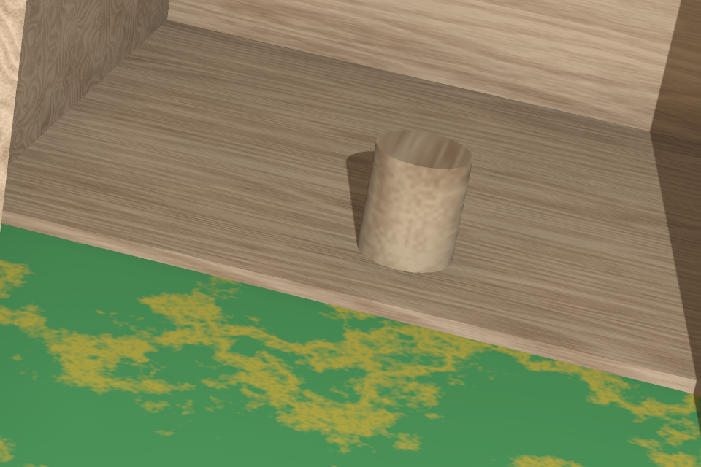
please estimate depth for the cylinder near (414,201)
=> 35.1 inches
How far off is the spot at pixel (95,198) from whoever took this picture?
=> 36.2 inches
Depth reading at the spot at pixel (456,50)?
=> 44.4 inches
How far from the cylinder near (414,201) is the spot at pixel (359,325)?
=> 2.4 inches
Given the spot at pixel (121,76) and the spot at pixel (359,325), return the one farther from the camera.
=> the spot at pixel (121,76)
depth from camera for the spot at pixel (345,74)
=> 44.2 inches
